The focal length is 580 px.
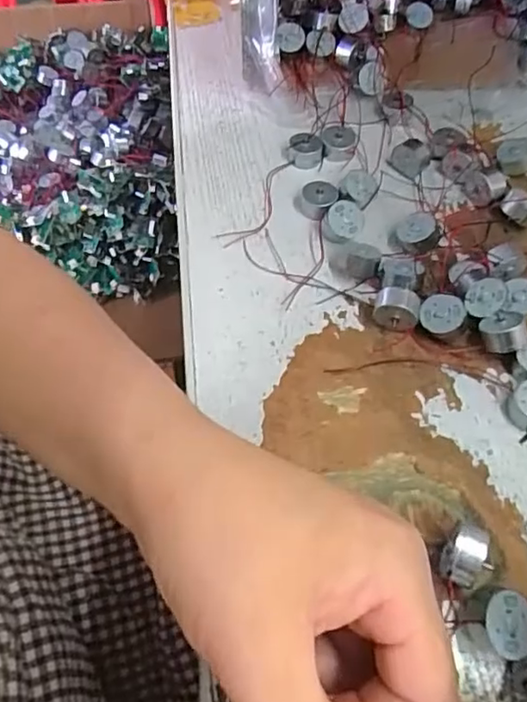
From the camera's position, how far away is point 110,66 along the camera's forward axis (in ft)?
2.24

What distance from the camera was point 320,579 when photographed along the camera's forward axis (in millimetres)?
166

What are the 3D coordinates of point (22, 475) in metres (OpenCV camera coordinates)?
(-0.187, 0.094, 0.468)

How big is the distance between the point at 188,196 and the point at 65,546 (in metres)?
0.26

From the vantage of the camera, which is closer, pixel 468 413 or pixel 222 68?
pixel 468 413

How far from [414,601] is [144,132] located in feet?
1.82

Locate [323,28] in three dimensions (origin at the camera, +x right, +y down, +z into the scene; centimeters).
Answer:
(4.7, -25.5, 43.3)

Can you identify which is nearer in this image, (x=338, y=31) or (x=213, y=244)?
(x=213, y=244)

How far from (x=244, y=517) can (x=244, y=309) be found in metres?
0.18

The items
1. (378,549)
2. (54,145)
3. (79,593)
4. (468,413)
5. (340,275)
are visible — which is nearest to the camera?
(378,549)

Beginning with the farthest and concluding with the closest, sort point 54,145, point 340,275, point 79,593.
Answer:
point 54,145, point 79,593, point 340,275

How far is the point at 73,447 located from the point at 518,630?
0.18 meters

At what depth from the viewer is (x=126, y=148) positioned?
0.58 metres

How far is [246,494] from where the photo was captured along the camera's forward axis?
0.562ft

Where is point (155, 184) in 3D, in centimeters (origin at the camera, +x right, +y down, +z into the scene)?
(-10.0, -15.4, 52.4)

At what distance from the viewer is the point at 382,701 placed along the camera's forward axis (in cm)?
17.4

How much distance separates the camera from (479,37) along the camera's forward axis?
481mm

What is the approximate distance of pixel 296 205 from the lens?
37.4 cm

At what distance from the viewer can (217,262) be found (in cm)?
34.8

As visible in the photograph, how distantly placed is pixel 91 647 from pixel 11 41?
68.9cm

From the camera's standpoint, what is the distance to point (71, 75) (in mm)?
679

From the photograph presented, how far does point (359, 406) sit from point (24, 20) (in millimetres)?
708
